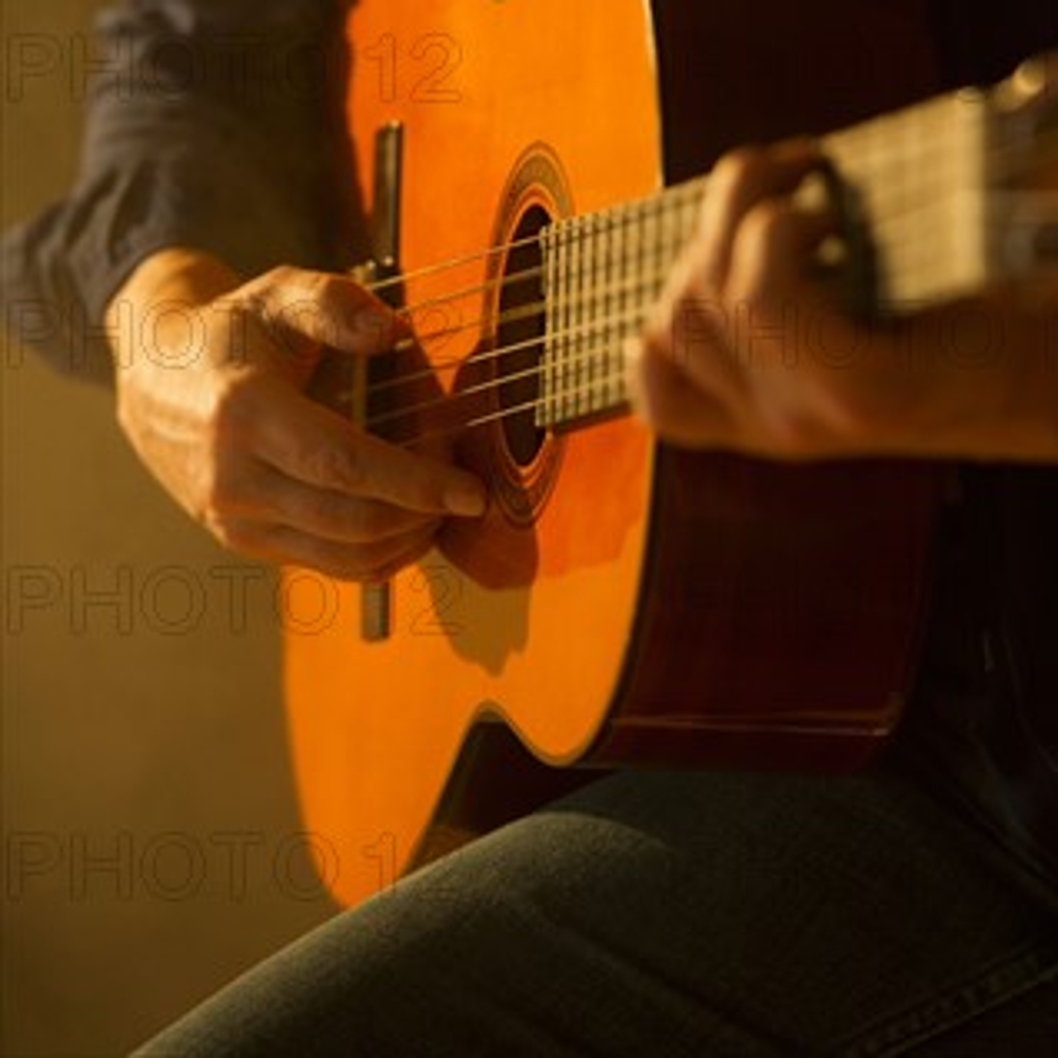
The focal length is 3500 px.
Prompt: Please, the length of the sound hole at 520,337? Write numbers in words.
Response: nine centimetres

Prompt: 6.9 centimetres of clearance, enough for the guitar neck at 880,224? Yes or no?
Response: yes

